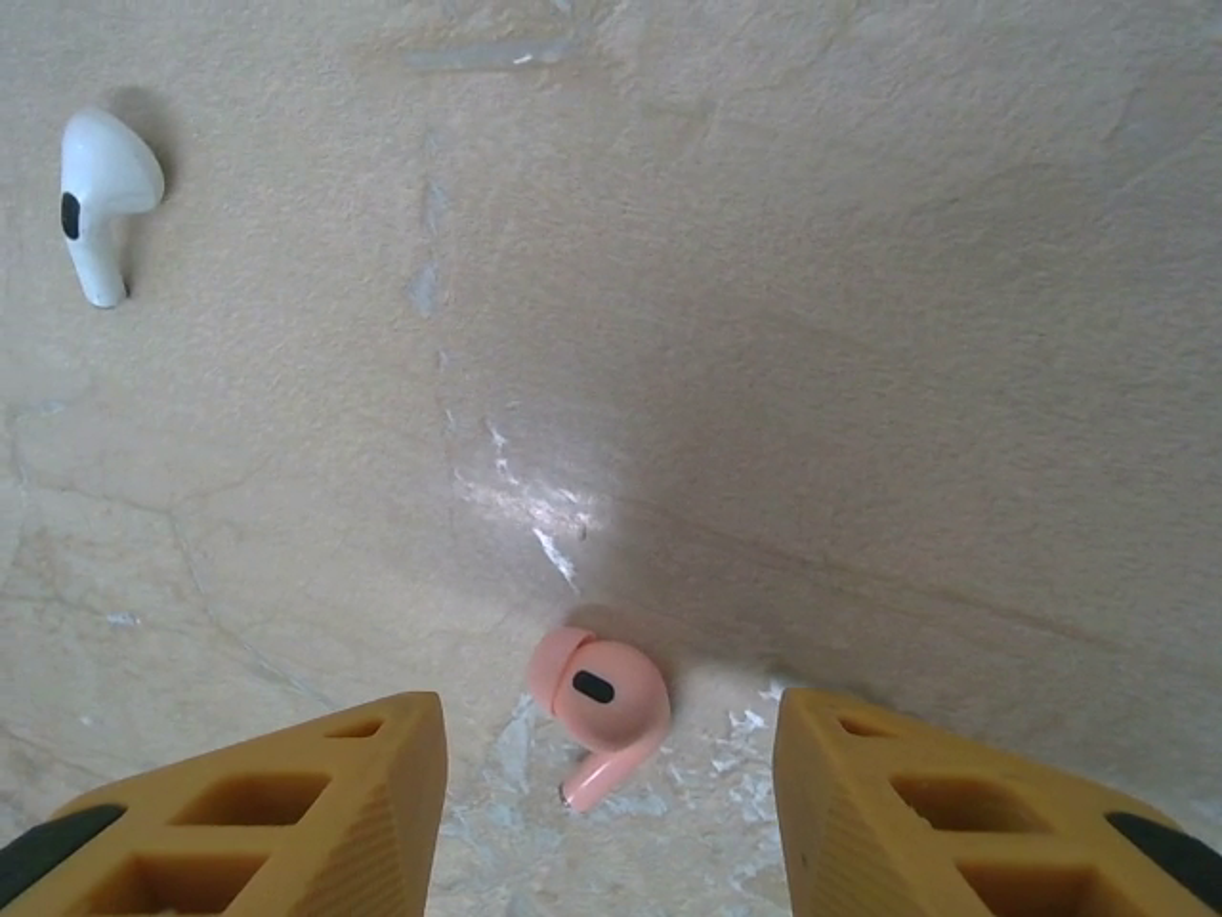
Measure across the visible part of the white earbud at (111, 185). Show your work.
True size ≈ 3.3 cm
Edges: (108, 308), (114, 115)
Apparent size = √((114 − 108)² + (308 − 115)²) = 193 px
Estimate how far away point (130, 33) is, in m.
0.119
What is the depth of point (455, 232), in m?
0.107
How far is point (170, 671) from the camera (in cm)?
16.0
